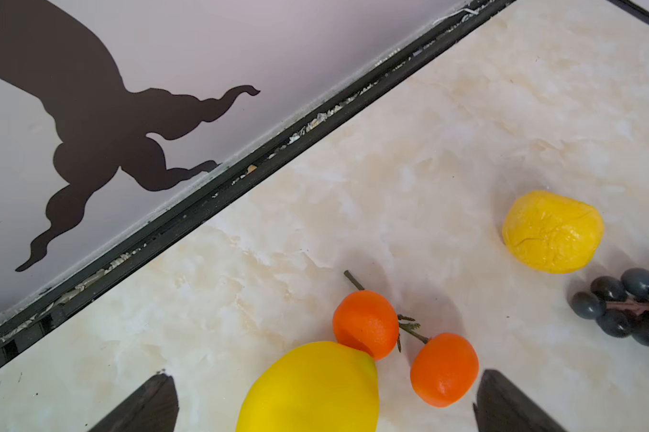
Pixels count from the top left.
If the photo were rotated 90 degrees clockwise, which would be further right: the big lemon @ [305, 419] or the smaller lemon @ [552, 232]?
The smaller lemon.
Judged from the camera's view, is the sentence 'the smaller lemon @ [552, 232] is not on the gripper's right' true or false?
False.
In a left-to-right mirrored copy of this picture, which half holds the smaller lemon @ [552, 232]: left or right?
Left.
